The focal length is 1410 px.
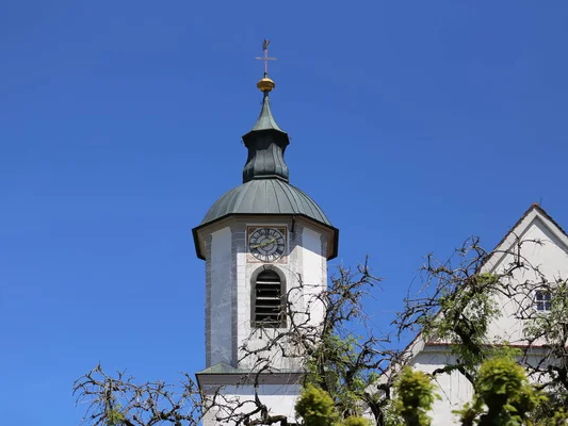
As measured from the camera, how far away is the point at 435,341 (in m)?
24.1

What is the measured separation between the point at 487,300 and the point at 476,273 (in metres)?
0.43

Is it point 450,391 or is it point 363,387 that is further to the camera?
point 450,391

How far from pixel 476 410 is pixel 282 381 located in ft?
49.3

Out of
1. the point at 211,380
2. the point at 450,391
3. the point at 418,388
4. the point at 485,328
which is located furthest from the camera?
the point at 211,380

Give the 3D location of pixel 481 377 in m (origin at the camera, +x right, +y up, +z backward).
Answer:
(1.97, -1.64, -14.08)

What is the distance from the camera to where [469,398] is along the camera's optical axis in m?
24.4

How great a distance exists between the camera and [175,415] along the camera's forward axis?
767 inches

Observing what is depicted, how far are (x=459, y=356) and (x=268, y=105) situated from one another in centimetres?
1739

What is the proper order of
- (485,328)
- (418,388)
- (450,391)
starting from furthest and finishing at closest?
1. (450,391)
2. (485,328)
3. (418,388)

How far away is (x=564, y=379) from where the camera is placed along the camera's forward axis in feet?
59.0

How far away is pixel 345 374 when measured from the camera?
19.3 meters

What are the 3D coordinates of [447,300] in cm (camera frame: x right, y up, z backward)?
(209, -113, -1813)

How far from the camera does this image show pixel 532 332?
18.7m

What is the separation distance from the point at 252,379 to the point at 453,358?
510 cm

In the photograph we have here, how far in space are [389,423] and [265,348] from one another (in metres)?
2.49

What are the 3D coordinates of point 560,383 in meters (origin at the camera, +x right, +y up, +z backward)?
(3.67, -2.28, -18.79)

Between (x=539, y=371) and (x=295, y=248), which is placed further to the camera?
(x=295, y=248)

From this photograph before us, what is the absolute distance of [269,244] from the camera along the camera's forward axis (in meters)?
31.3

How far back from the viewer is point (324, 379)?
19.2 metres

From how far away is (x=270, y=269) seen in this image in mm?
31065

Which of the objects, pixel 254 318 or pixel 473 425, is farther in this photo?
pixel 254 318

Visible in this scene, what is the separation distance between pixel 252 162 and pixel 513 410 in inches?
813
